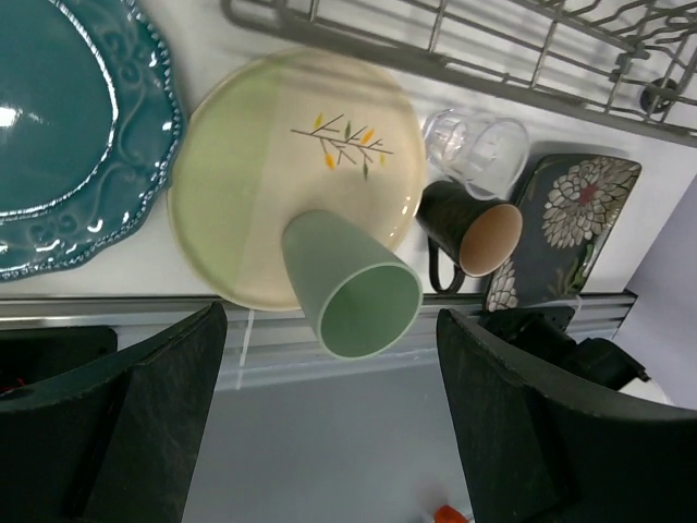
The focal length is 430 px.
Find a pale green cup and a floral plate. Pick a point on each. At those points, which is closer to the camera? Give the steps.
Pale green cup: pixel (359, 294), depth: about 32.7 cm
Floral plate: pixel (572, 202), depth: about 50.2 cm
Comparison: 32.7 < 50.2
Answer: pale green cup
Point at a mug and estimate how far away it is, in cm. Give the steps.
Location: (477, 233)
Edge pixels: (428, 240), (522, 220)
Size in pixels = sqrt((522 - 428)^2 + (240 - 220)^2) = 96 px
Real size: about 8.1 cm
Depth = focal length * real size / size in pixels = 430 * 8.1 / 96 = 36.3 cm
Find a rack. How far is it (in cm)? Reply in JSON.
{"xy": [606, 62], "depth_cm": 42.4}
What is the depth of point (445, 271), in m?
0.469
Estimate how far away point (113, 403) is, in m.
0.080
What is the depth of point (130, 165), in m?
0.258
